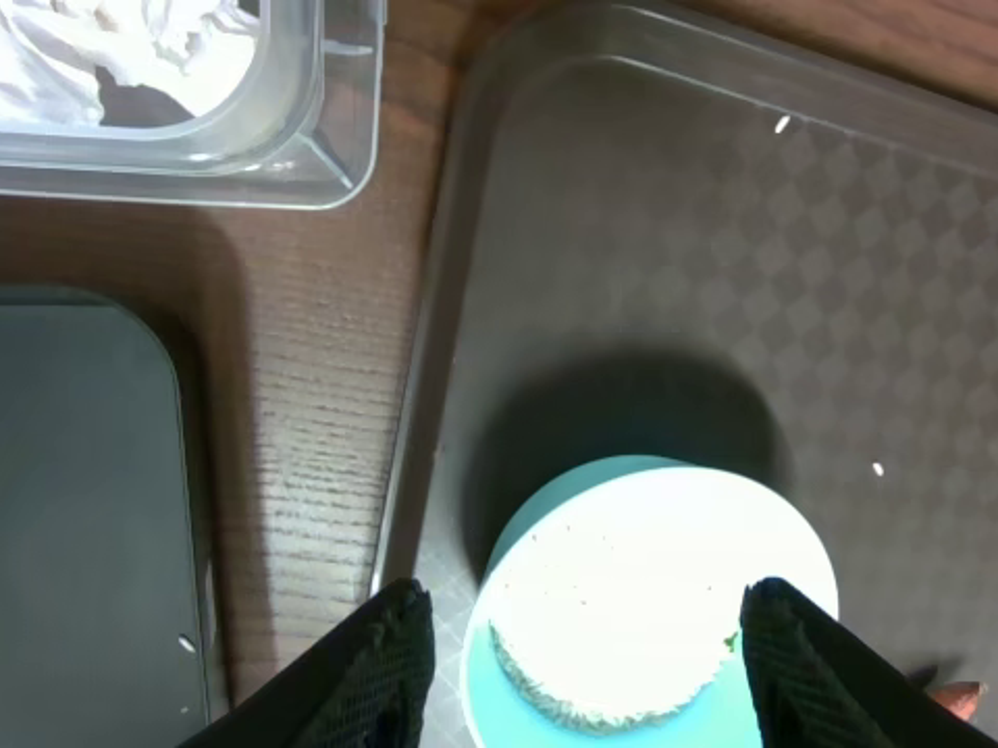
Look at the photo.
Along the approach axis only, how far from the fingertips to the black tray at (793, 277)?
Answer: around 16 centimeters
How big is the sideways gap from the hand to the black tray at (793, 277), and which way?
Answer: 8 centimeters to the right
